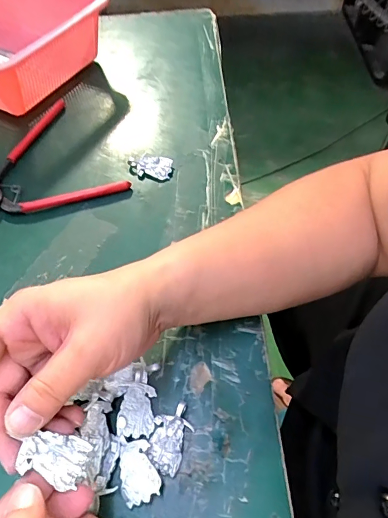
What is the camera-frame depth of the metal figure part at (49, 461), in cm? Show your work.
Opposite edges: (15, 460), (90, 460)
Physical span across the view ≈ 3.8 cm
Span in pixels = 90 − 15 = 75 px
Focal length ≈ 400 px
Depth = focal length × physical span ÷ span in pixels = 400 × 3.8 ÷ 75 = 20.3 cm
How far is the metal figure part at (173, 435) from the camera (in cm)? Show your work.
Opposite edges: (183, 402), (156, 469)
Physical span across the view ≈ 4.5 cm
Span in pixels = √((183 − 156)² + (469 − 402)²) = 72 px
Depth = focal length × physical span ÷ span in pixels = 400 × 4.5 ÷ 72 = 25.0 cm
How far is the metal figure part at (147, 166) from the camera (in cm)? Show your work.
Opposite edges: (127, 164), (173, 169)
Physical span across the view ≈ 4.5 cm
Span in pixels = √((173 − 127)² + (169 − 164)²) = 46 px
Depth = focal length × physical span ÷ span in pixels = 400 × 4.5 ÷ 46 = 39.1 cm
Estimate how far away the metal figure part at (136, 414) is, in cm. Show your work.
Opposite edges: (139, 383), (139, 438)
Physical span across the view ≈ 3.5 cm
Span in pixels = 438 − 383 = 55 px
Depth = focal length × physical span ÷ span in pixels = 400 × 3.5 ÷ 55 = 25.5 cm
